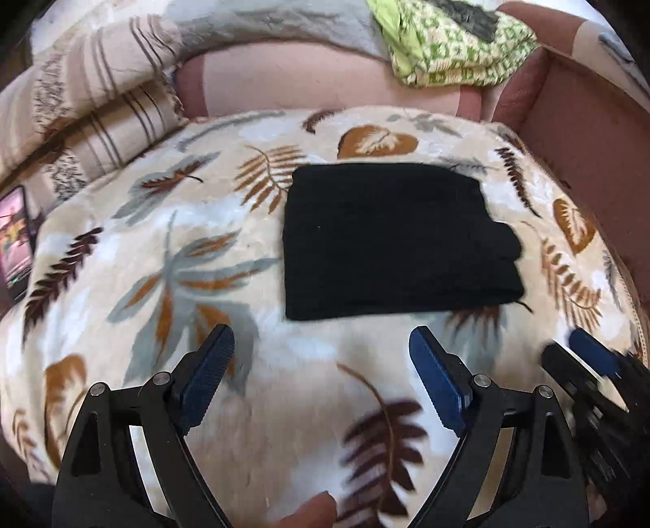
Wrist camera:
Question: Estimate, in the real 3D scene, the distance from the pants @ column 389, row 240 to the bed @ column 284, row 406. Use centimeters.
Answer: 13.0

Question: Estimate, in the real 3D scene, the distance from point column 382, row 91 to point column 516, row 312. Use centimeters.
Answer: 52.4

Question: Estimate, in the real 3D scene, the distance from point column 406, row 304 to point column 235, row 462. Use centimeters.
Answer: 15.7

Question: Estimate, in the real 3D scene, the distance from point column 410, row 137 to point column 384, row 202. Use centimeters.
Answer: 26.4

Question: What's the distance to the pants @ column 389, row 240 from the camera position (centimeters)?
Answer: 17.0

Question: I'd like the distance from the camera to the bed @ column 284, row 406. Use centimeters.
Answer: 13.5

